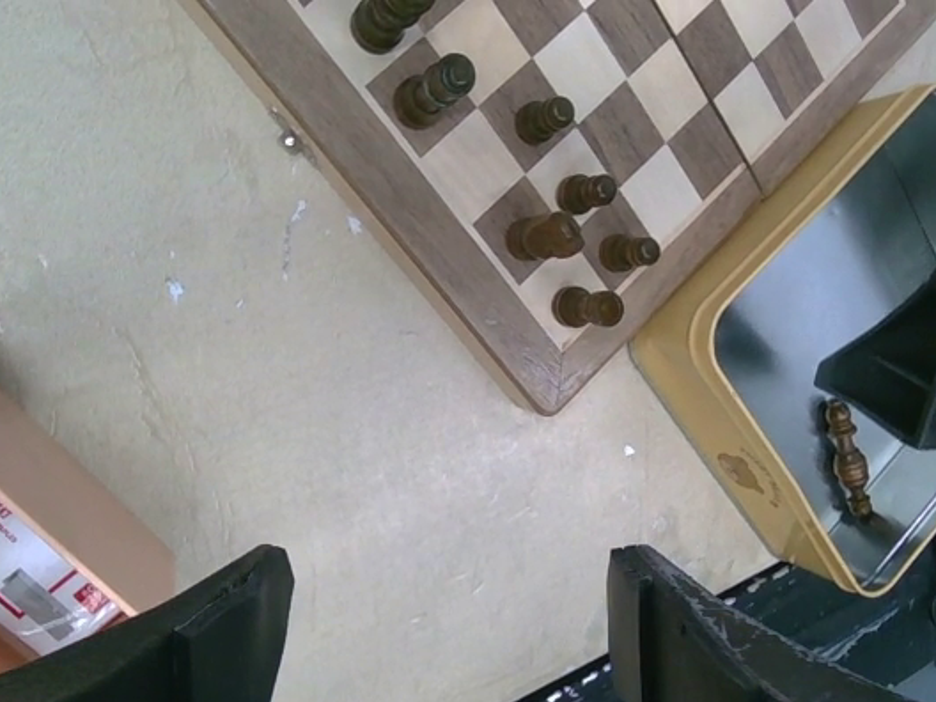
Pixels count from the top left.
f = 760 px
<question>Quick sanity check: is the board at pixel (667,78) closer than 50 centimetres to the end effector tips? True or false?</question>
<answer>True</answer>
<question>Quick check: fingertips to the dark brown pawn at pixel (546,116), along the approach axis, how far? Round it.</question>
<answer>18 centimetres</answer>
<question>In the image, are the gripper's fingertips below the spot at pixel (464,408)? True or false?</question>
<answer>True</answer>
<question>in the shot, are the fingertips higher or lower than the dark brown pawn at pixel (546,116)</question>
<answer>Lower</answer>
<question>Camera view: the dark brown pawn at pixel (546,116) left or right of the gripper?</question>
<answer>Right</answer>
